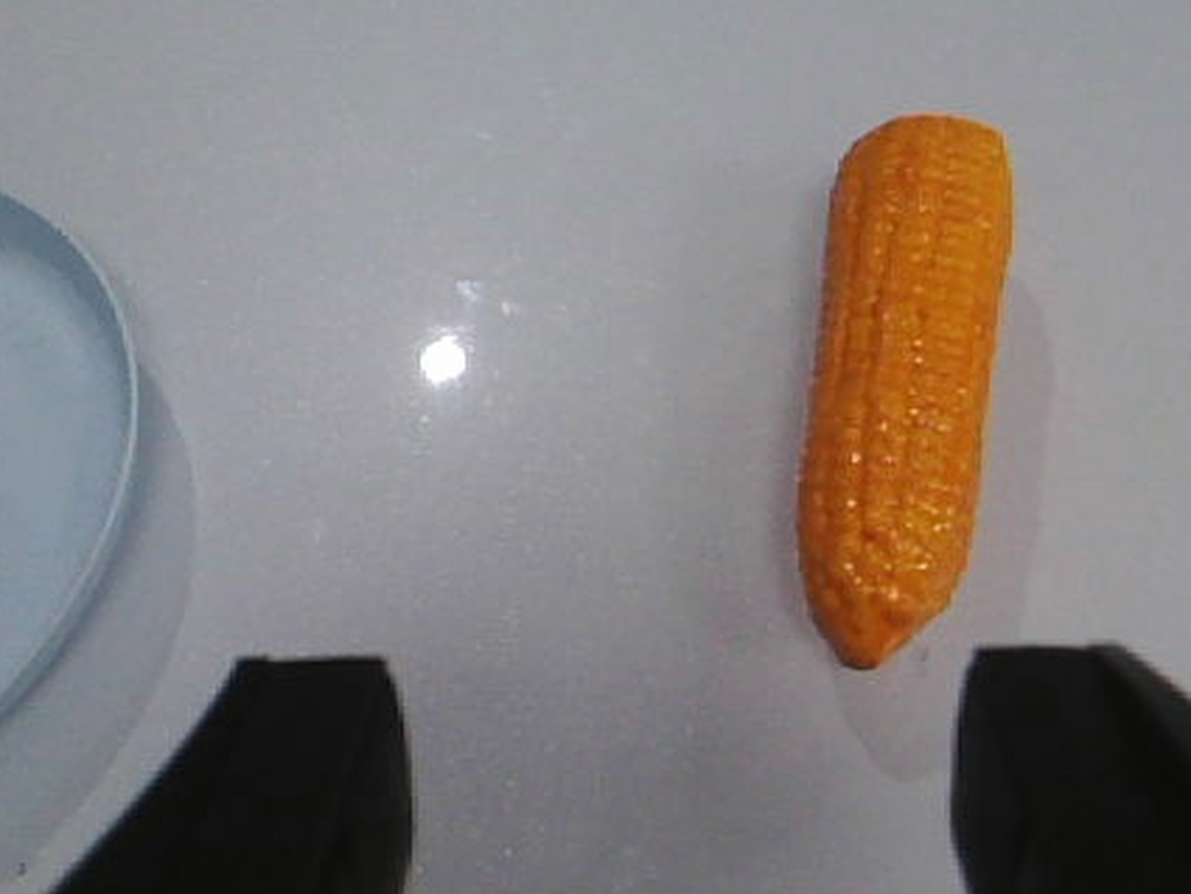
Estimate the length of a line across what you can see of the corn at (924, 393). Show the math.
Physical span: about 3.7 cm
Edges: (815, 380), (984, 401)
Span in the image = sqrt((984 - 815)^2 + (401 - 380)^2) = 170 px
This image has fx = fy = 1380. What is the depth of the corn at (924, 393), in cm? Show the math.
Depth = focal length * physical span / span in the image = 1380 * 3.7 / 170 = 30.0 cm
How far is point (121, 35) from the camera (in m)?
0.418
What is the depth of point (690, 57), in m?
0.402
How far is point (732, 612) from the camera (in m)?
0.318
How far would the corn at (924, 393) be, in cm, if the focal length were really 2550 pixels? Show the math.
Depth = focal length * physical span / span in the image = 2550 * 3.7 / 170 = 55.5 cm
